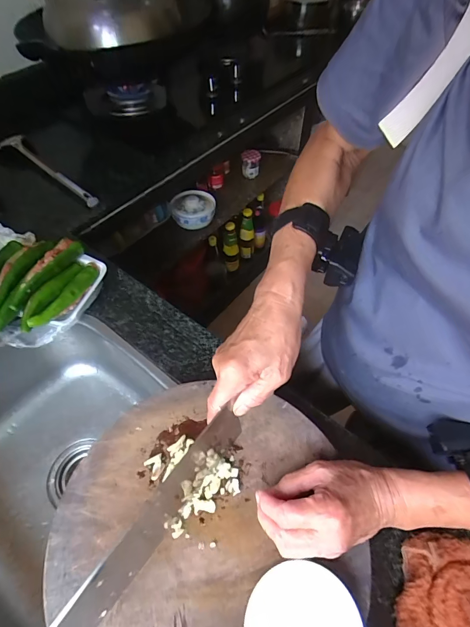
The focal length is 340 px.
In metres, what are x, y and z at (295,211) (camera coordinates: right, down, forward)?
(0.063, -0.106, 0.352)

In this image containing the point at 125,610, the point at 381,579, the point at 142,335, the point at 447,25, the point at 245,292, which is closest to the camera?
the point at 447,25

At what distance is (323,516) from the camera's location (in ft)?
0.93

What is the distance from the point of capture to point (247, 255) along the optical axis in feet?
5.16

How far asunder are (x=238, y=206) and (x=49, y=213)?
73.2 centimetres

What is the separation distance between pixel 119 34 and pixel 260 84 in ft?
1.66

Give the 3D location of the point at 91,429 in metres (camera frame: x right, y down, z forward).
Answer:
(-0.254, 0.206, 0.601)

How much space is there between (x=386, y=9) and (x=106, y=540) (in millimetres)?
512

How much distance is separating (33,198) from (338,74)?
738 mm

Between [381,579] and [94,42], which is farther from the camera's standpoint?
[94,42]

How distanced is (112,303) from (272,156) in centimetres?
100.4

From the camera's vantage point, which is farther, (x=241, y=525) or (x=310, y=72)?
(x=310, y=72)

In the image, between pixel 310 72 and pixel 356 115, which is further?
pixel 310 72

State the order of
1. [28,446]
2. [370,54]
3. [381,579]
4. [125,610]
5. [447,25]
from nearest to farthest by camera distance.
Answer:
[447,25]
[370,54]
[125,610]
[381,579]
[28,446]

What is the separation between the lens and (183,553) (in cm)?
32.9

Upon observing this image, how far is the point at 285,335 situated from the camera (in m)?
0.30

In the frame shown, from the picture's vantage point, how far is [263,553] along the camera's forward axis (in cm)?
32.9

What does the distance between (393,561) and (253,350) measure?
278mm

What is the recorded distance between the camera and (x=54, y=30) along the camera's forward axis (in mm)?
651

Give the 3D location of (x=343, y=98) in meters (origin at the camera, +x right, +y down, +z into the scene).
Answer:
(0.095, -0.187, 0.295)

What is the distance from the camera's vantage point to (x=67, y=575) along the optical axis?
0.32 metres

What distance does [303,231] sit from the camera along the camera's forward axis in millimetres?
336

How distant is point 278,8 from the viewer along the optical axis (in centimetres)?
115.0
